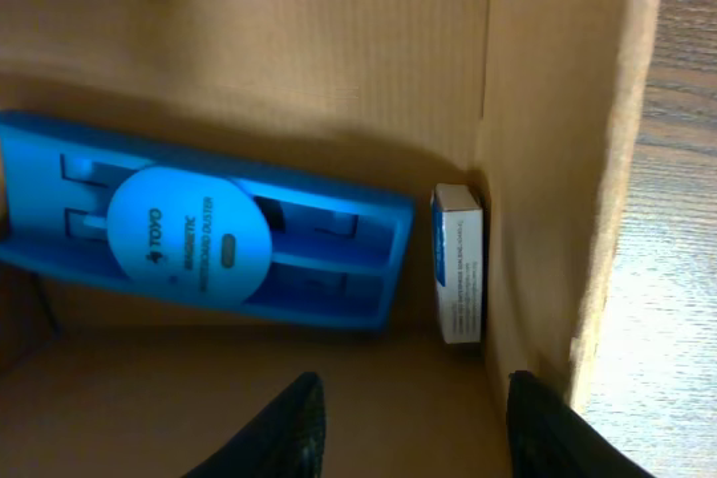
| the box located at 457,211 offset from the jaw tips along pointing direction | 61 millimetres. |
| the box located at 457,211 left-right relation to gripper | Right. |
